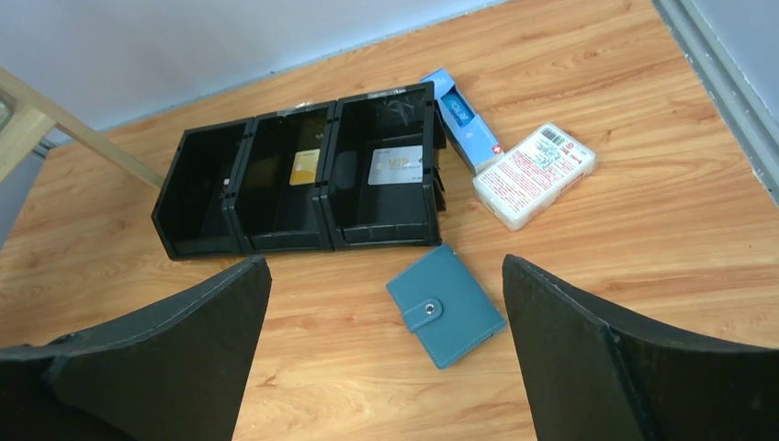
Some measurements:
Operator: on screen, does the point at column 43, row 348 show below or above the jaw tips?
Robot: below
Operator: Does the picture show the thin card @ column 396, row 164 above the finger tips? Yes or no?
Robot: yes
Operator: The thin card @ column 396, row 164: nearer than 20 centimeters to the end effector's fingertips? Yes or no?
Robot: no
